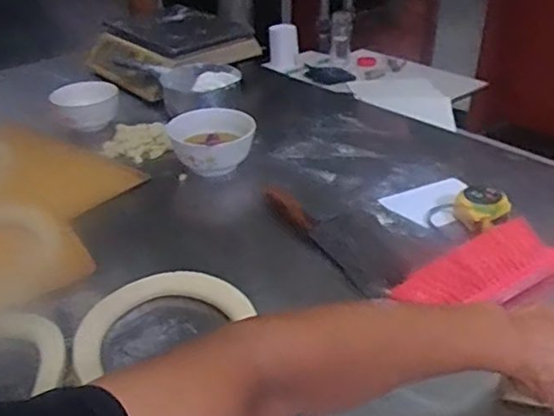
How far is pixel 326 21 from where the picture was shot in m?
2.394

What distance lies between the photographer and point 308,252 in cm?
89.6

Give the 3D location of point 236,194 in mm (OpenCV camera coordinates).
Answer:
(-71, -24, 1018)

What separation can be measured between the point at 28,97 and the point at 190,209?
518 millimetres

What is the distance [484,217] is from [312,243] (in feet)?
0.817

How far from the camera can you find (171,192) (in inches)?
41.14

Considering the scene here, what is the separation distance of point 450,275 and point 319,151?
46.8 cm

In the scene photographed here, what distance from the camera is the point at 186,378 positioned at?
362mm

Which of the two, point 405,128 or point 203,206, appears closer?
point 203,206

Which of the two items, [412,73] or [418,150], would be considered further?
[412,73]

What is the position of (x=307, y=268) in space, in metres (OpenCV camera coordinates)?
(0.046, 0.090, 0.890)

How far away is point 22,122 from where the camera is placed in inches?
48.56

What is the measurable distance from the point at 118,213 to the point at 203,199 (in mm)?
158

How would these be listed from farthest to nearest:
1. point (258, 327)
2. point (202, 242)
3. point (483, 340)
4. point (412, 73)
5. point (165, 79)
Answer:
point (412, 73)
point (165, 79)
point (202, 242)
point (483, 340)
point (258, 327)

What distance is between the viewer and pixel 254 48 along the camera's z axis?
1509mm

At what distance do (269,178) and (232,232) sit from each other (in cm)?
11.0

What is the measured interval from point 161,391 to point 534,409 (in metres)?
0.450

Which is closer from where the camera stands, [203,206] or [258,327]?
[258,327]

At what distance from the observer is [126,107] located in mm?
1256

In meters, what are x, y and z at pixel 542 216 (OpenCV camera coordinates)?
(0.449, 0.014, 1.030)

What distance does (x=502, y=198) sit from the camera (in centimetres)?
89.1

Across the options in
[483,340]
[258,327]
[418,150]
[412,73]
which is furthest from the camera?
[412,73]

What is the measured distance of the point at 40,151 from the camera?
117.1 centimetres
